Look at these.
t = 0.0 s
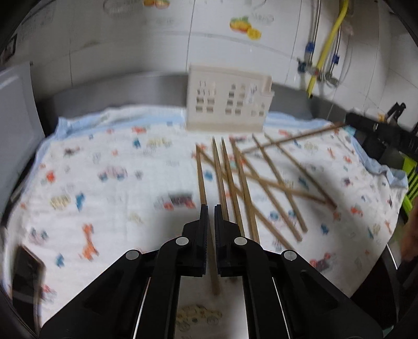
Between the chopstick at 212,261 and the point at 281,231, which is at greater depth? the point at 281,231
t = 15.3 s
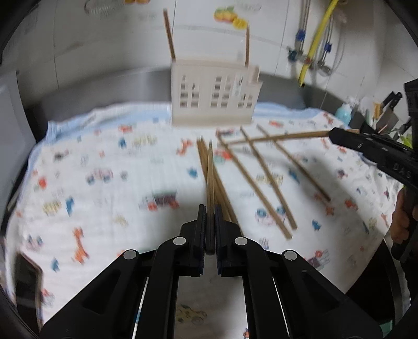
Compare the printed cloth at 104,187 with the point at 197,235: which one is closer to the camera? the point at 197,235
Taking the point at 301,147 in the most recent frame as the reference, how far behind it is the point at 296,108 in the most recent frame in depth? ~20.1 cm
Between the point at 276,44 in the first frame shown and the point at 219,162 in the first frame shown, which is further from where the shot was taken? the point at 276,44 in the first frame shown
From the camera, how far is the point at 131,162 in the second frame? ~24.8 cm
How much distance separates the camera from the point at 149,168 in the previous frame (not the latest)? ~24.6 cm
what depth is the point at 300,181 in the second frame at ~25.8 cm
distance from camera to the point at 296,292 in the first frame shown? ~4.1 cm
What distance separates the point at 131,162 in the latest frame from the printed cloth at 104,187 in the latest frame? ~6.5 cm
